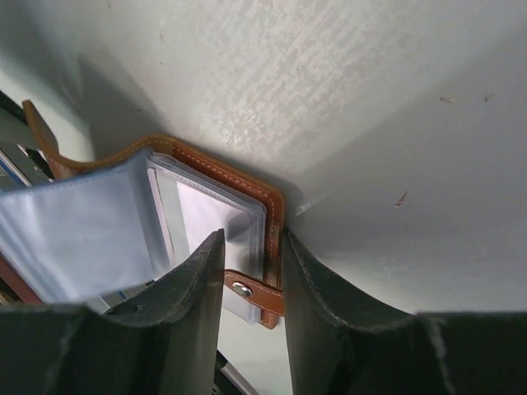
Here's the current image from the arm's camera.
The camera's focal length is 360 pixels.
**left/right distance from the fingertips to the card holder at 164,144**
left: 3.8 centimeters

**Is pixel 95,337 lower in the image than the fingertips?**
yes

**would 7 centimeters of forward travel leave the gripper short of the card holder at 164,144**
no

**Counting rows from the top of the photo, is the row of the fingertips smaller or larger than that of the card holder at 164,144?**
larger

